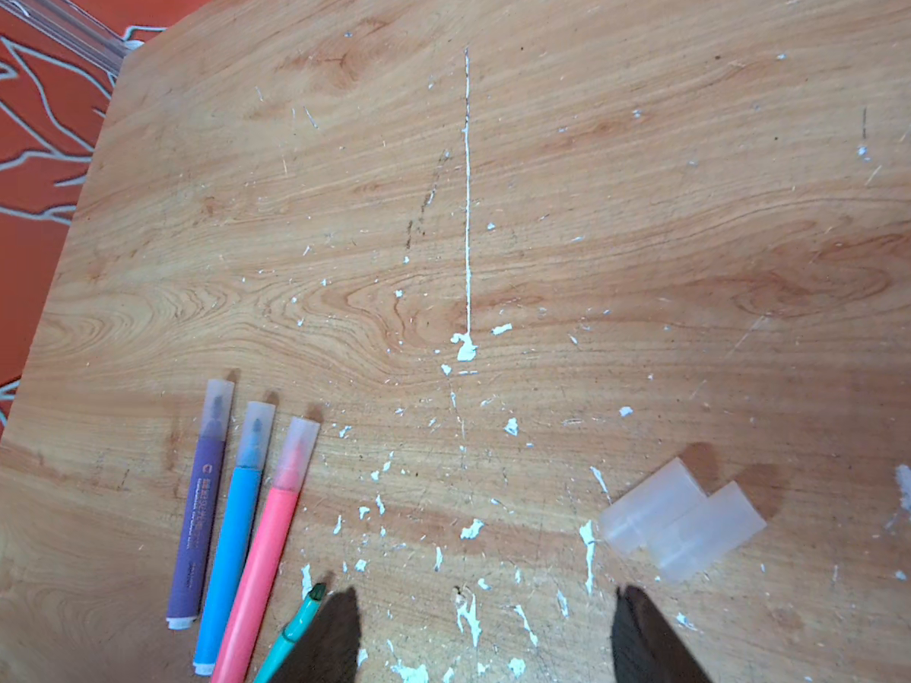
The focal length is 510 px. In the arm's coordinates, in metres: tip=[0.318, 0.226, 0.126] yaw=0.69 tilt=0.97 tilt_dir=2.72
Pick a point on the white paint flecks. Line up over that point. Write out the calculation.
White paint flecks: pixel (430, 678)
Going straight down, the gripper lands at: (649, 575)
Gap right in the picture ≈ -0.095 m
Gap up in the picture ≈ -0.040 m
Picture right, in the arm's axes = (cos(yaw), sin(yaw)) = (cos(0.69), sin(0.69)) = (0.771, 0.637)
Picture up, in the arm's axes = (-sin(yaw), cos(yaw)) = (-0.637, 0.771)
Move = gap right × picture right + gap up × picture up = -0.095 × (0.771, 0.637) + (-0.040) × (-0.637, 0.771) = (-0.048, -0.091) m
Goal = tip + move = (0.318, 0.226) + (-0.048, -0.091) = (0.270, 0.135) m
Distance to move = √((-0.048)² + (-0.091)²) = 0.103 m
Lined up already (within 0.02 m)? 0.103 ≥ 0.02, so no
